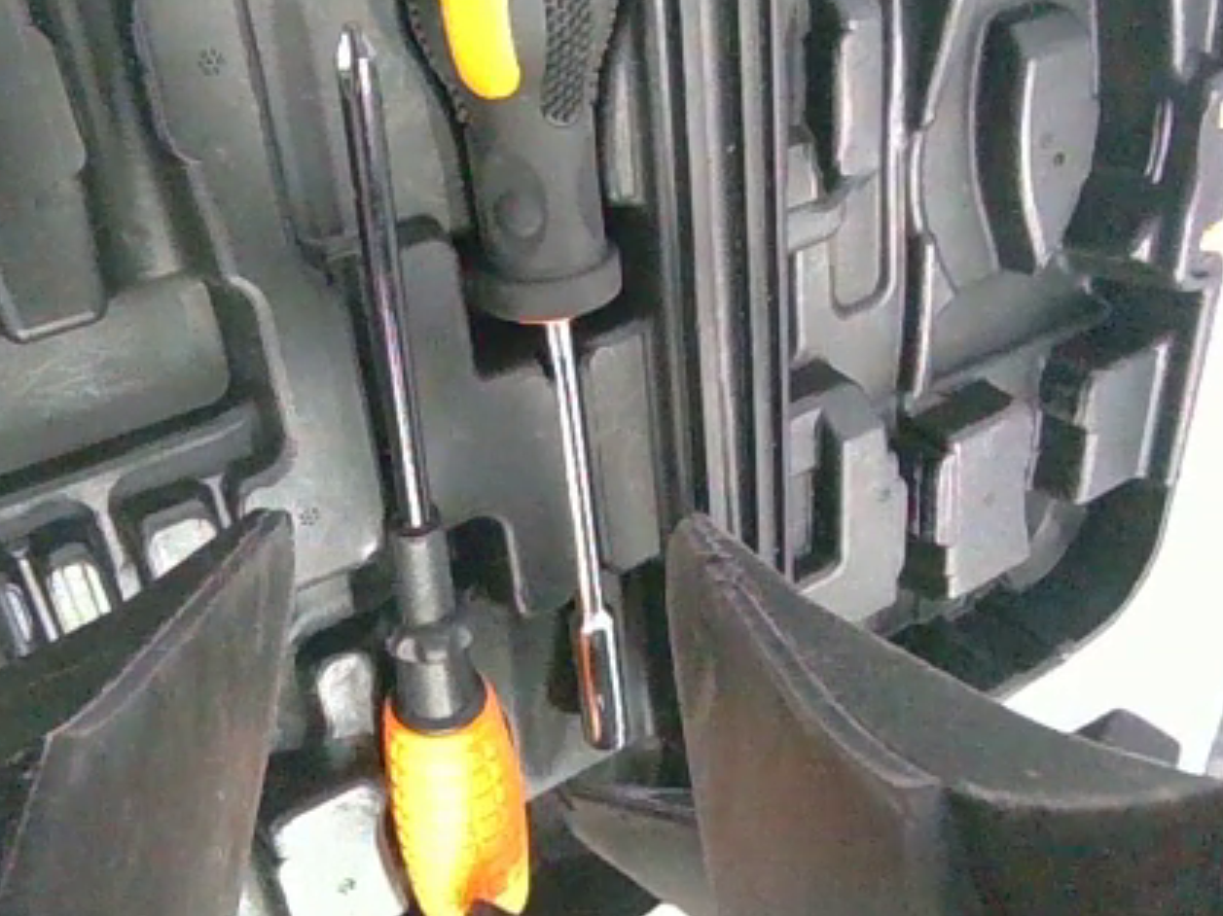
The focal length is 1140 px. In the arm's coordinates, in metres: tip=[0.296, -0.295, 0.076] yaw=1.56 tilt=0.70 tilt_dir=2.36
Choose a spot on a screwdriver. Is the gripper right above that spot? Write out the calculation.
Screwdriver: at (453, 771)
Going straight down, the gripper lands at: (351, 428)
Offset right in the image ≈ 0.013 m
Offset up in the image ≈ -0.069 m
Image right, in the arm's axes = (cos(yaw), sin(yaw)) = (cos(1.56), sin(1.56)) = (0.011, 1.000)
Image up, in the arm's axes = (-sin(yaw), cos(yaw)) = (-1.000, 0.011)
Move = offset right * image right + offset up * image up = 0.013 * (0.011, 1.000) + (-0.069) * (-1.000, 0.011) = (0.069, 0.012) m
Goal = tip + move = (0.296, -0.295) + (0.069, 0.012) = (0.365, -0.283) m
Distance to move = sqrt(0.069^2 + 0.012^2) = 0.070 m
Lined up (within 0.02 m)? 0.070 >= 0.02, so no
